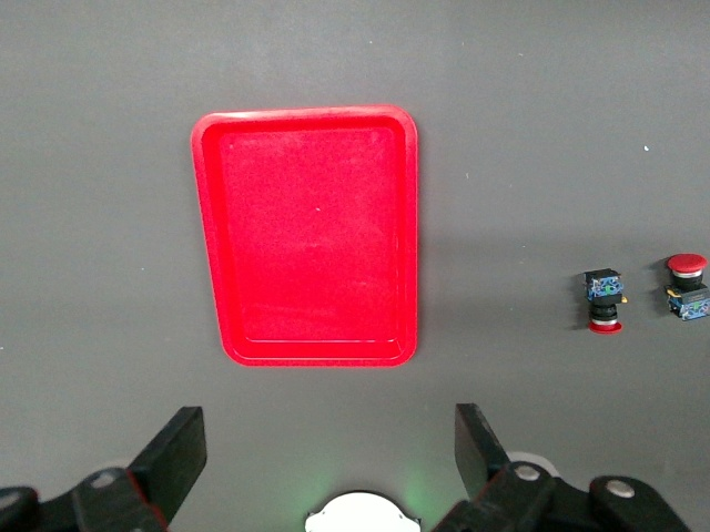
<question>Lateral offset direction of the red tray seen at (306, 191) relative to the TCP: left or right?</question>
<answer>left</answer>
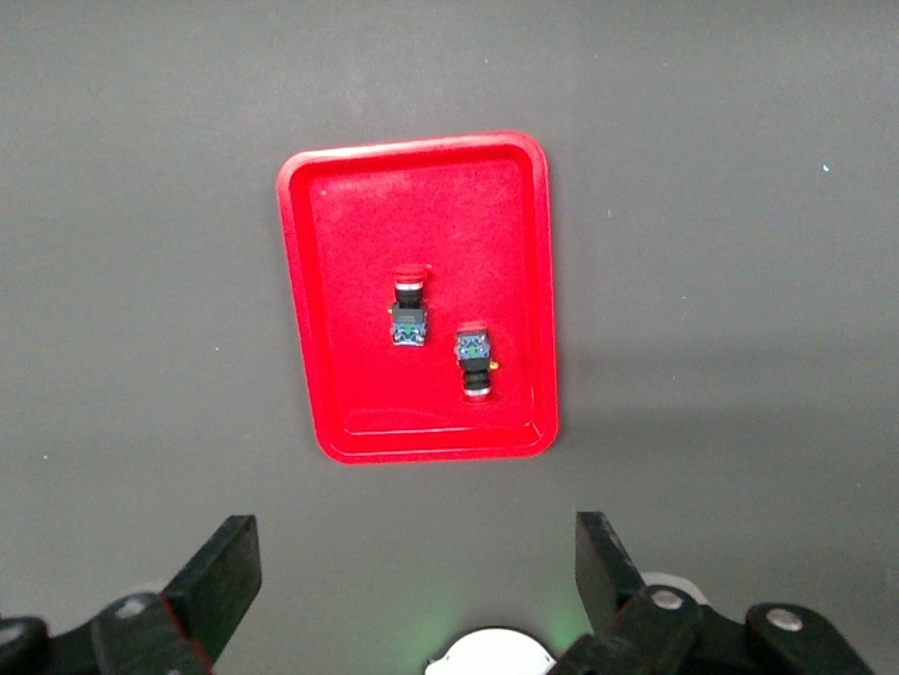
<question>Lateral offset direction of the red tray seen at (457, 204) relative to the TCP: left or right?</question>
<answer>right</answer>
